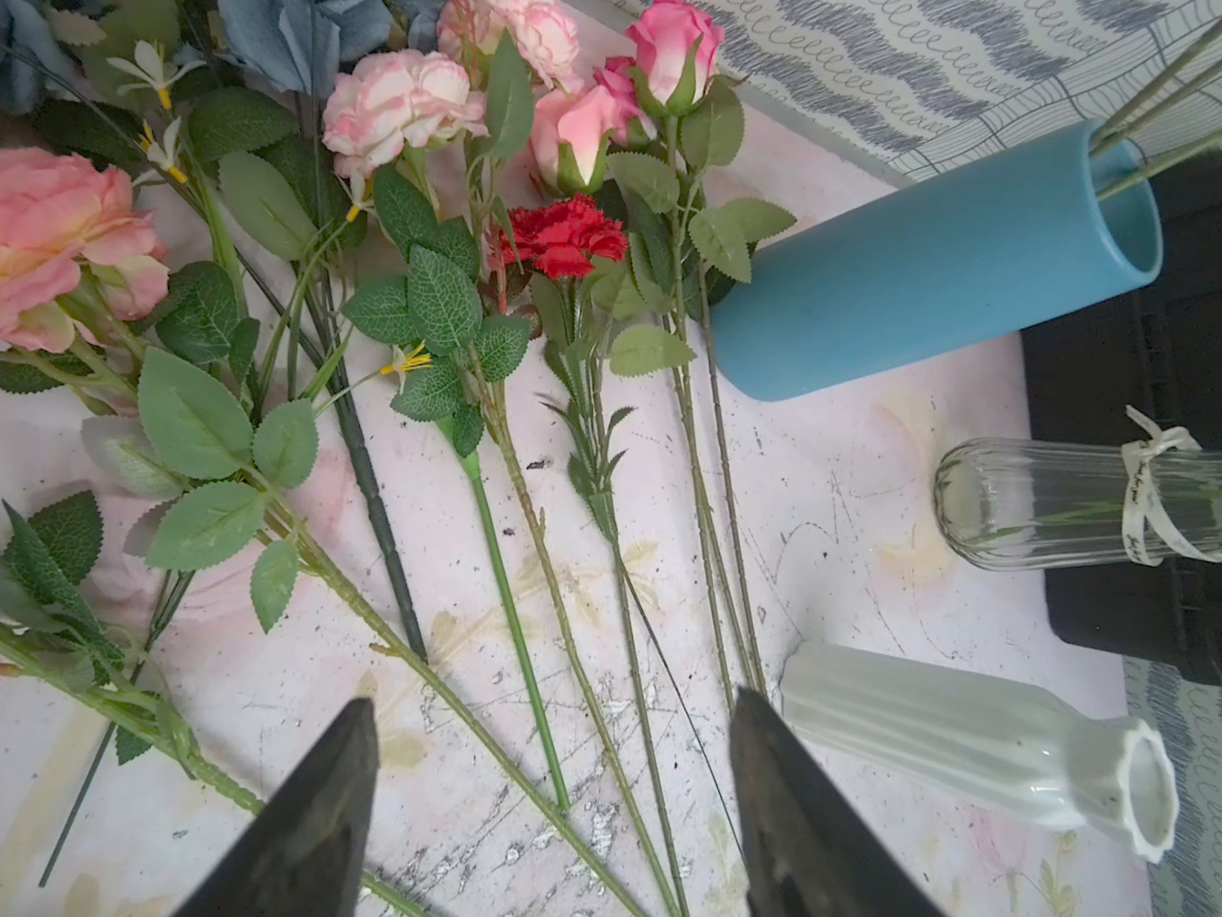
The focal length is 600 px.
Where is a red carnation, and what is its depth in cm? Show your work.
Pixel: (564, 232)
Opposite edges: (500, 253), (619, 227)
Size in the image = √((619 - 500)² + (253 - 227)²) = 122 px
Actual size ≈ 6.2 cm
Distance from the camera = focal length · actual size / size in the image = 600 · 6.2 / 122 = 30.5 cm
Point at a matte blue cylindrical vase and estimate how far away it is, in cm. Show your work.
Pixel: (995, 247)
Opposite edges: (902, 189), (959, 347)
Size in the image = √((959 - 902)² + (347 - 189)²) = 168 px
Actual size ≈ 8.1 cm
Distance from the camera = focal length · actual size / size in the image = 600 · 8.1 / 168 = 28.9 cm
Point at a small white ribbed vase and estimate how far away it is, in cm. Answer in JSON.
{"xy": [977, 733], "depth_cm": 29.7}
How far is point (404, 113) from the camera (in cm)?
26.4
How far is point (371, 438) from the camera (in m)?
0.303
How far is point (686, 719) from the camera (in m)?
0.366
